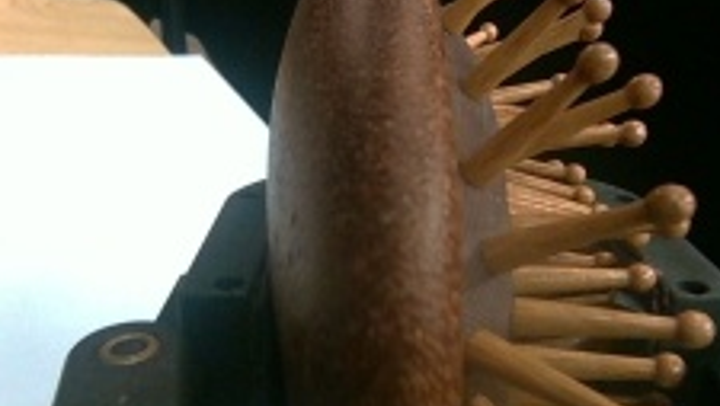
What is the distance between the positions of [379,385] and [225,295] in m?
0.022

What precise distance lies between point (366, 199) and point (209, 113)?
456 mm

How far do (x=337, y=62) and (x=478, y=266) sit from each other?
2.9 cm

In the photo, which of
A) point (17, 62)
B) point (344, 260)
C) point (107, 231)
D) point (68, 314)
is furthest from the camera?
point (17, 62)

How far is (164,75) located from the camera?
50.7cm

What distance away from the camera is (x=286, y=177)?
79 mm

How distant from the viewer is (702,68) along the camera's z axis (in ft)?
3.250

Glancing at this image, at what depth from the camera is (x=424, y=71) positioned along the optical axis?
0.076 m

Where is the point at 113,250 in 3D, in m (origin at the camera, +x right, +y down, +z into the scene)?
(-0.127, 0.025, 0.359)

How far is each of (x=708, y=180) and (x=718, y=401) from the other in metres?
1.049

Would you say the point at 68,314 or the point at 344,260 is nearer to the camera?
the point at 344,260

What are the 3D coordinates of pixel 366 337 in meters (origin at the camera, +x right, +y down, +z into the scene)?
(0.001, 0.013, 0.068)

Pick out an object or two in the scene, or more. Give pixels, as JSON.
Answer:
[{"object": "bristles", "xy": [574, 225]}]

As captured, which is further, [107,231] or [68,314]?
[107,231]

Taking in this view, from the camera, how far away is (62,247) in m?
0.342

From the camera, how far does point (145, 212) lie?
0.393 meters

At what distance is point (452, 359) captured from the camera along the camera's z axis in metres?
0.069

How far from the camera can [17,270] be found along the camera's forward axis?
0.316 meters
